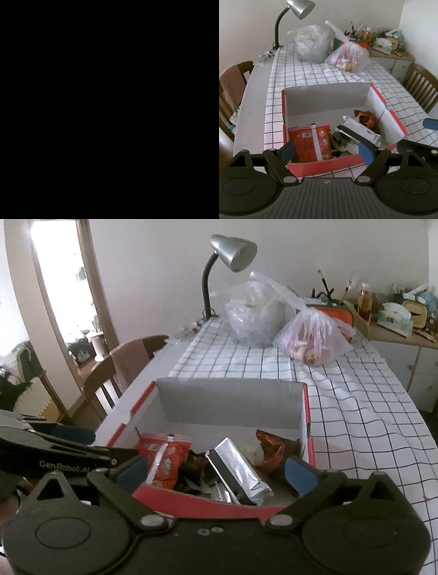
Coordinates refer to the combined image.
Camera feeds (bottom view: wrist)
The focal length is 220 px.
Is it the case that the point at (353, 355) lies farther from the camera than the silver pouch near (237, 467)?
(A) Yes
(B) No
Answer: (A) Yes
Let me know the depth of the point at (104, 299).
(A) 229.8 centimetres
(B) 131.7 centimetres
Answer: (A) 229.8 centimetres
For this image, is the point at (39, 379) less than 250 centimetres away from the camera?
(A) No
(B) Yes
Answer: (B) Yes
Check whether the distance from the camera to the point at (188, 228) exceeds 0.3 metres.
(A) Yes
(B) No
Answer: (A) Yes
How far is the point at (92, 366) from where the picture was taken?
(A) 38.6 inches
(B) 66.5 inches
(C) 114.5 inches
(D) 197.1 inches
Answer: (C) 114.5 inches
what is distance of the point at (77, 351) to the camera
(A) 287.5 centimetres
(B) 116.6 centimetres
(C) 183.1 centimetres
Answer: (A) 287.5 centimetres
